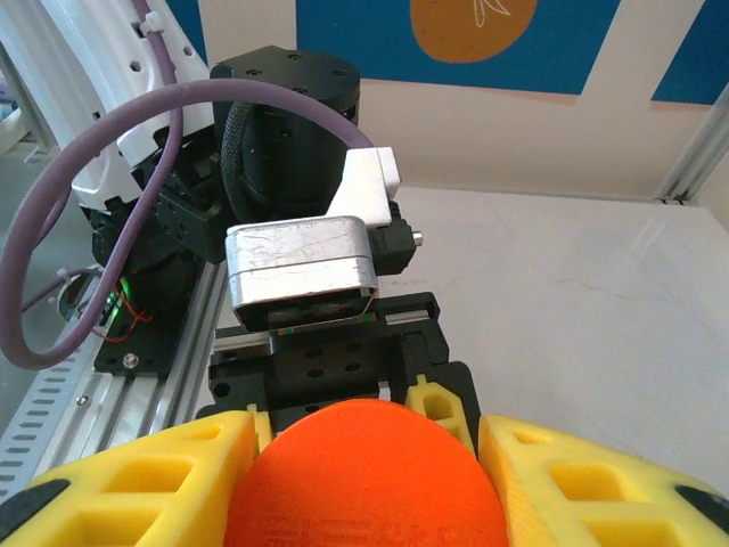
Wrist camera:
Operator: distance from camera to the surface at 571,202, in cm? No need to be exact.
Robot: 68
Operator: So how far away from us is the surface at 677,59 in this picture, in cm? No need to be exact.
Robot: 62
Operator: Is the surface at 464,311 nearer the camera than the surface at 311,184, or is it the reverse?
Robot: surface at 311,184
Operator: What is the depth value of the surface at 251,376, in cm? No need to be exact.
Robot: 17
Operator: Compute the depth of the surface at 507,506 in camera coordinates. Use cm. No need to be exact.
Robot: 7
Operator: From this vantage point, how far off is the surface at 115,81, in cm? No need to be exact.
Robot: 24
